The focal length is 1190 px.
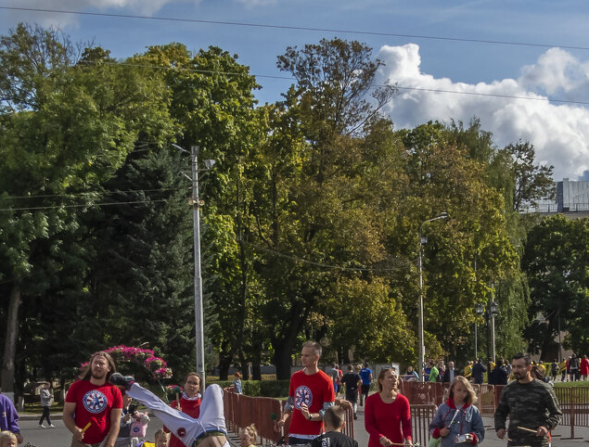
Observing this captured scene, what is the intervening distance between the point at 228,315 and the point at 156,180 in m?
8.90

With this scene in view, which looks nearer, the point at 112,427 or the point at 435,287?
the point at 112,427

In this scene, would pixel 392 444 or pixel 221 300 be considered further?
pixel 221 300

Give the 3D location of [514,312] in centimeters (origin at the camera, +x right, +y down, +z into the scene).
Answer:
(1176, 479, 6310)

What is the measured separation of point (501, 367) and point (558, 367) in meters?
38.5

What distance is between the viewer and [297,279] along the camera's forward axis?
179 ft

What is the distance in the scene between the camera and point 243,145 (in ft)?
183

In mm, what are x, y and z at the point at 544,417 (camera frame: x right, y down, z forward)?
(2648, 2054, 12417)

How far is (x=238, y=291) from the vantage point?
58539mm

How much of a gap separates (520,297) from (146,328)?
23.0 meters

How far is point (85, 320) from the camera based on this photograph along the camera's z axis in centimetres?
5131

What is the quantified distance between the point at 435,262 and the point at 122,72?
1658 cm

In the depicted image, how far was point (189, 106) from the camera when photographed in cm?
5461

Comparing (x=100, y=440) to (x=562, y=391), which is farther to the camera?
(x=562, y=391)

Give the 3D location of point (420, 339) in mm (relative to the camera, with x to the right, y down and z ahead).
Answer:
(5581, 5151, 52314)

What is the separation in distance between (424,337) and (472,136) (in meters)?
14.4

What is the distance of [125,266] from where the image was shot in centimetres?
5317

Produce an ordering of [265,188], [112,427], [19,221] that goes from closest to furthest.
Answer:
1. [112,427]
2. [19,221]
3. [265,188]

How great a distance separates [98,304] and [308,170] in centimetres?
1150

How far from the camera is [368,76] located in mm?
54662

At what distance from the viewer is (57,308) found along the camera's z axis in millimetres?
53619

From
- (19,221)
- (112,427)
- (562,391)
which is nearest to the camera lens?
(112,427)

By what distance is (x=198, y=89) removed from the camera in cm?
5468
